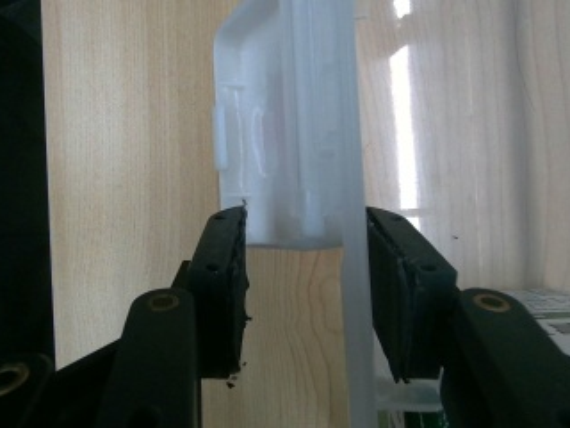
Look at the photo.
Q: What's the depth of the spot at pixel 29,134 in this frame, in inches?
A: approx. 8.4 inches
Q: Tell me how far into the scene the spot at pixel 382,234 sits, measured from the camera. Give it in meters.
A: approx. 0.092 meters
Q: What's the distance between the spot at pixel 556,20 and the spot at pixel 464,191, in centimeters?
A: approx. 7.9 centimeters
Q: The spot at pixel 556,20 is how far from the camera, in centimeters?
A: approx. 16.1 centimeters
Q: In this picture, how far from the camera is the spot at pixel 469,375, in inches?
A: approx. 2.5 inches
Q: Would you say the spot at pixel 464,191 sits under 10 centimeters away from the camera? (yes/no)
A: no
